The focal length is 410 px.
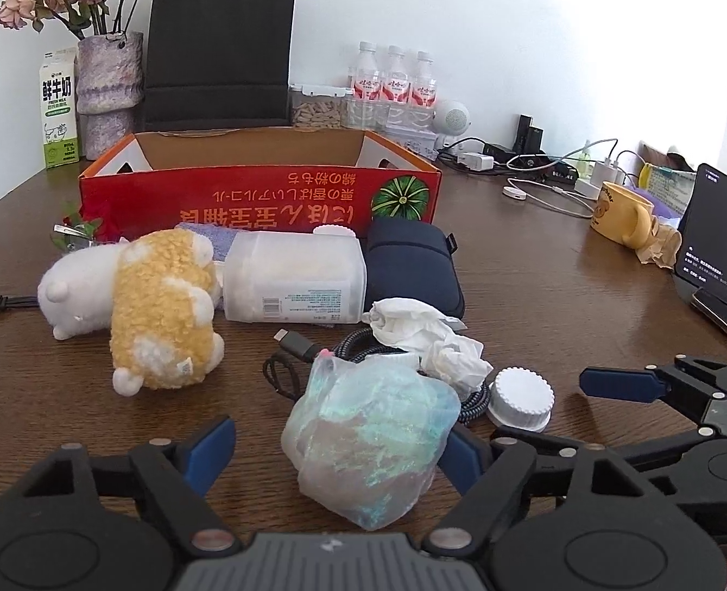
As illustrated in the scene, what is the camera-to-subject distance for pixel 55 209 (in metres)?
0.398

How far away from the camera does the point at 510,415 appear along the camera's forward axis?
199 mm

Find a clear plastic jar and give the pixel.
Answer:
(295, 283)

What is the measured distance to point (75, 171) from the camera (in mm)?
549

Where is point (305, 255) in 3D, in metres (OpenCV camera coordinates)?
(-0.035, -0.025, 0.248)

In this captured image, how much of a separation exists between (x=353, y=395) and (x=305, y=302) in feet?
0.380

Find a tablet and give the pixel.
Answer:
(726, 245)

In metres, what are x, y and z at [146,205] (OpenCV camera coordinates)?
(-0.181, -0.079, 0.302)

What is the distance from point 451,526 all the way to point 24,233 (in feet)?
1.614

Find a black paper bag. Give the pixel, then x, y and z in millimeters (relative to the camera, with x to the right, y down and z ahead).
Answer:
[222, 62], at (-234, -408, 588)

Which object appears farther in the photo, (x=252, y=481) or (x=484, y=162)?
(x=484, y=162)

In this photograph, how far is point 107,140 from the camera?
1.958ft

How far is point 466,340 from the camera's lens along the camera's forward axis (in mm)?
220

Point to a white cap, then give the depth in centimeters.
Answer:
(521, 394), 20.6 centimeters

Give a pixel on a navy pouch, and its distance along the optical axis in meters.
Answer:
(411, 267), 0.286 meters

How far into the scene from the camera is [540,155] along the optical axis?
877 millimetres

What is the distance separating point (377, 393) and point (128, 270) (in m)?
0.154

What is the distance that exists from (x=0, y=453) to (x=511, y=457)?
22.6cm

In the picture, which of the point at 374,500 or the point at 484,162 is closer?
the point at 374,500

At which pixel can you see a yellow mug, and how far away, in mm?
(621,218), 527 mm

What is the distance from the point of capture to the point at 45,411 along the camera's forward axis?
0.161m

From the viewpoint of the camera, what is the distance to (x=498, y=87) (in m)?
0.840
